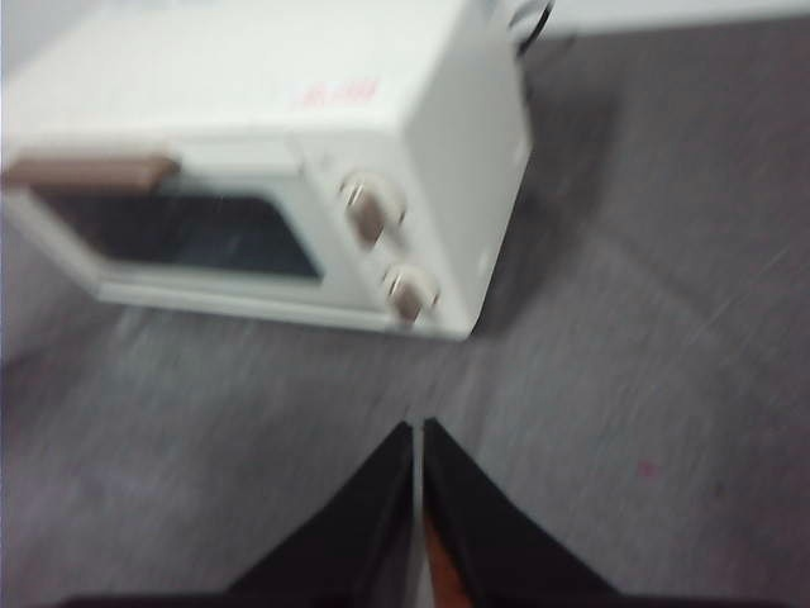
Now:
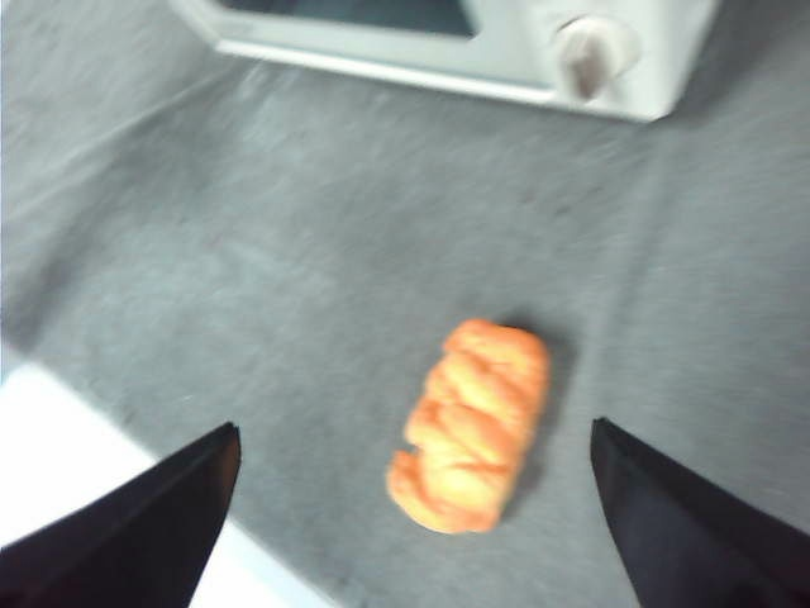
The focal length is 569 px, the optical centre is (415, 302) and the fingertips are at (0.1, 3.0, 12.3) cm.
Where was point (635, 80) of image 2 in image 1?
[443, 310]
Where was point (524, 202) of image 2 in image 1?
[375, 404]
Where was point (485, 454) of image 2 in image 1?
out of view
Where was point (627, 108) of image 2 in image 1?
[442, 330]
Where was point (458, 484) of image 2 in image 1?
out of view
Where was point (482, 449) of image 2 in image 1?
out of view
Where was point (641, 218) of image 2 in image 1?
[467, 410]
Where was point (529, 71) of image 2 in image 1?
[367, 305]
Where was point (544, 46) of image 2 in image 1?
[375, 286]
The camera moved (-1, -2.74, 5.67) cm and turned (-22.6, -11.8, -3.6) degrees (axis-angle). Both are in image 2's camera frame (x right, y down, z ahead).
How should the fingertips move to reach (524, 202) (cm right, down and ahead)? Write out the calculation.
Same point in image 1: (375, 404)
Lens distortion: small
Without the rotation = (375, 404) rotated by (22.6, 11.8, 3.6) degrees = (495, 177)
Shift in x = 495 - 524 = -29 px
Pixels from centre = 495 - 415 = 80 px
Depth = (focal length × move right - pixels from centre × move ahead) / shift = (569 × (-1) - 80 × 5.67) / (-29) = (-569 - 453.6) / (-29) = -1022.6 / (-29) = 35.3 cm
Right of the camera = (x - centre x) × depth / focal length = (524 - 415) × 35.3 / 569 = 6.8 cm
Down from the camera = (y - centre y) × depth / focal length = (202 - 302) × 35.3 / 569 = -6.2 cm
From the fingertips = (right, down, depth) - fingertips = (6.8, -6.2, 35.3) - (0.1, 3.0, 12.3) = (6.7, -9.2, 23.0) cm
Between the fingers? no
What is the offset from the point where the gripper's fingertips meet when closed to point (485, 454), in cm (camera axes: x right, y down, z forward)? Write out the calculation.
Same point in image 1: out of view, so can't triangulate
Depth by eye ≈ 27.3 cm
Right of the camera = (x - centre x) × depth / focal length = (485 - 415) × 27.3 / 569 = 3.4 cm
Down from the camera = (y - centre y) × depth / focal length = (454 - 302) × 27.3 / 569 = 7.3 cm
From the fingertips = (right, down, depth) - fingertips = (3.4, 7.3, 27.3) - (0.1, 3.0, 12.3) = (3.3, 4.3, 15.0) cm
Between the fingers? no
